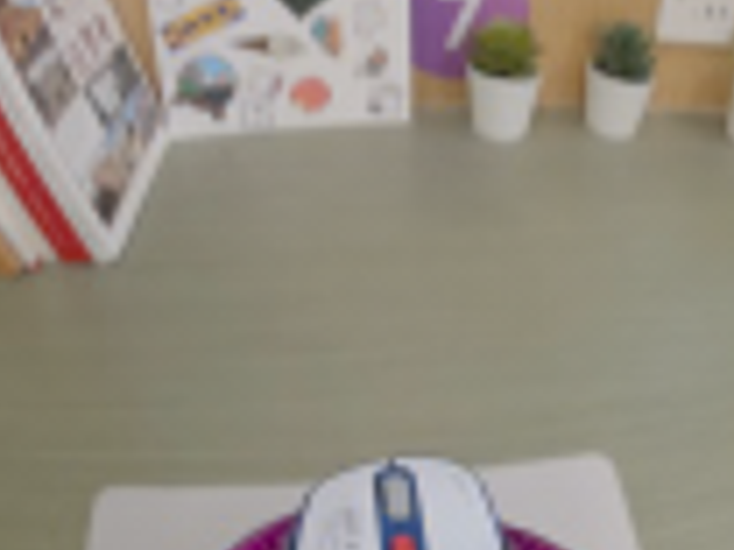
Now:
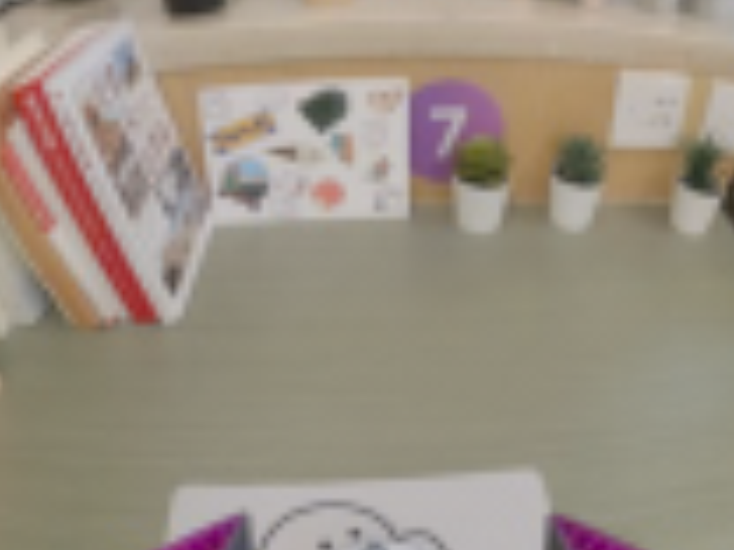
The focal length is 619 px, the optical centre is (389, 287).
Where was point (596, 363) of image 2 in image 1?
[667, 303]
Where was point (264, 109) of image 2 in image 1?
out of view
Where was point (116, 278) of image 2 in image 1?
[34, 206]
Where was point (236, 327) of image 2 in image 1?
[189, 265]
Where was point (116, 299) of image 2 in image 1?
[37, 235]
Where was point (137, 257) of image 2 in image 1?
[57, 177]
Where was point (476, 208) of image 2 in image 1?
[497, 108]
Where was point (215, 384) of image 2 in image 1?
[158, 341]
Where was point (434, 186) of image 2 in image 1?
[443, 84]
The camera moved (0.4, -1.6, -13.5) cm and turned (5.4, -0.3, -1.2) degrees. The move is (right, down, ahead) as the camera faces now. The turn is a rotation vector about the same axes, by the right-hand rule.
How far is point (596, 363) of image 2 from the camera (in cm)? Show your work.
Same point in image 1: (667, 303)
Lens distortion: too large to triangulate
Estimated depth ≈ 49.6 cm
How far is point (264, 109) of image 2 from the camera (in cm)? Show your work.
Same point in image 1: out of view, so can't triangulate
Estimated depth ≈ 59.5 cm
